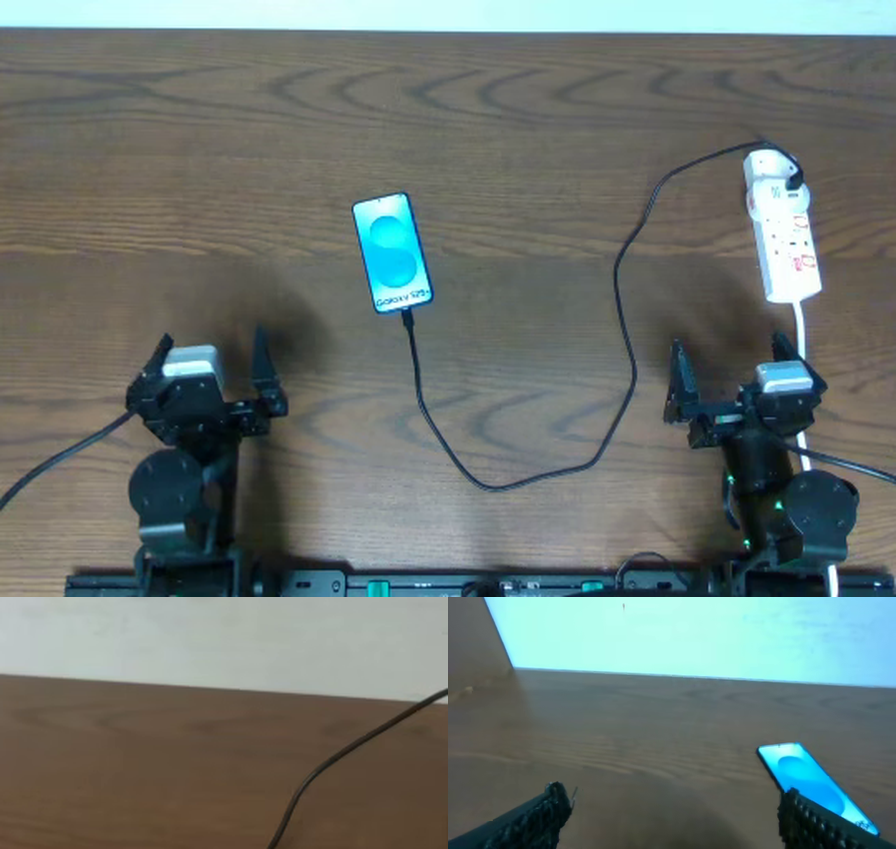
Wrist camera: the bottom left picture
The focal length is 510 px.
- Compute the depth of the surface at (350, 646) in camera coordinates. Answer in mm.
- 586 mm
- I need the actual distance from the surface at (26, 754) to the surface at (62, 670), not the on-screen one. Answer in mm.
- 189 mm
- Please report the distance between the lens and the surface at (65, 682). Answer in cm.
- 67.5 cm
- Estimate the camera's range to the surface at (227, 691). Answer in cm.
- 63.9 cm
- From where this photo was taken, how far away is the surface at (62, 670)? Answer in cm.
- 67.5 cm
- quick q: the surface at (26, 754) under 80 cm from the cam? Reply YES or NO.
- YES
